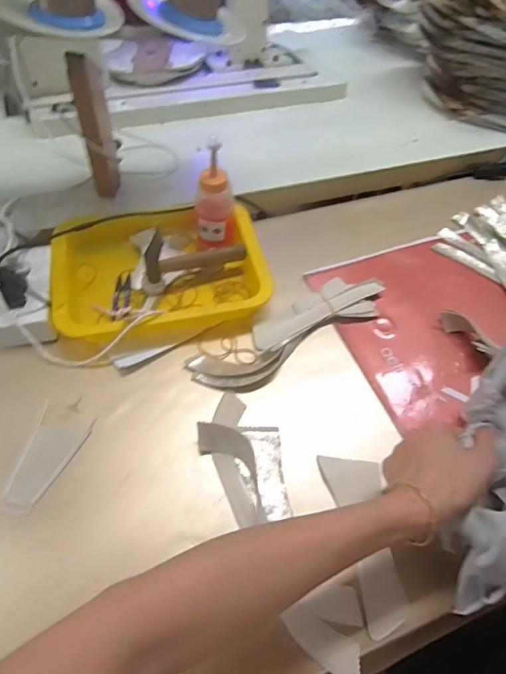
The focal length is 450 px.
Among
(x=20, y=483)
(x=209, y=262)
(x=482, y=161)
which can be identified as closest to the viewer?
(x=20, y=483)

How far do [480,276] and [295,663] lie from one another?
1.670ft

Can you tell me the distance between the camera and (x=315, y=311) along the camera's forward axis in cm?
56.4

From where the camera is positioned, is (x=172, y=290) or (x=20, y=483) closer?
(x=20, y=483)

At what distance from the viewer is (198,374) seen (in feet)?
1.686

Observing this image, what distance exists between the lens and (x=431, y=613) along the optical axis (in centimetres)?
38.6

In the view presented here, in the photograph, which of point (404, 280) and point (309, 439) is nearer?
point (309, 439)

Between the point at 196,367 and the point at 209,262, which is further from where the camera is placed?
the point at 209,262

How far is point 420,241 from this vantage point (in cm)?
66.7

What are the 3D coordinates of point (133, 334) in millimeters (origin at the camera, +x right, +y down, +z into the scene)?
(-140, -3, 527)

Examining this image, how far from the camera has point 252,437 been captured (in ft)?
1.563

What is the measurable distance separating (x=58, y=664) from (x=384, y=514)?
0.219 metres

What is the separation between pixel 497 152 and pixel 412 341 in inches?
17.60

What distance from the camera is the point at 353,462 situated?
46.8cm

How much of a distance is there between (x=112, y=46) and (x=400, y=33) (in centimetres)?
56.9

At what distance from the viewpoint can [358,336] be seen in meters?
0.558

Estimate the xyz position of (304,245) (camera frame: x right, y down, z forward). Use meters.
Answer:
(0.075, -0.134, 0.660)

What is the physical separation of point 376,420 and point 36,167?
1.976 feet

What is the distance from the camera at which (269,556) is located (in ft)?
0.939

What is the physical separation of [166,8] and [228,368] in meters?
0.383

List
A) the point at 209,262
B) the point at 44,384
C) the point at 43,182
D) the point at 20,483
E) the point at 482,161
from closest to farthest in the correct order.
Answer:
the point at 20,483 → the point at 44,384 → the point at 209,262 → the point at 43,182 → the point at 482,161

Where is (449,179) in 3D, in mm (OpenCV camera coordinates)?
(319, -256, 734)

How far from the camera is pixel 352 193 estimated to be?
2.314ft
